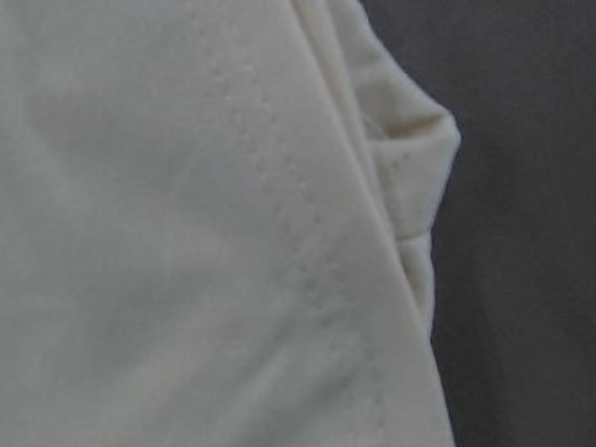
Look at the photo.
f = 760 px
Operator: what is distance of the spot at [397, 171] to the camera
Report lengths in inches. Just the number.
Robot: 5.6
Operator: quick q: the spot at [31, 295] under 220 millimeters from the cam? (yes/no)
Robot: yes
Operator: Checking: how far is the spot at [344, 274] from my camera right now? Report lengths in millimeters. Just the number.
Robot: 142
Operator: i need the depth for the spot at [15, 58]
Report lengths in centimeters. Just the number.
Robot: 13.9
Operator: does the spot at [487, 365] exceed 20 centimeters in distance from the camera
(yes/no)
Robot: no
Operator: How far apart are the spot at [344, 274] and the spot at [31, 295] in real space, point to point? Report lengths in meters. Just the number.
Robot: 0.058
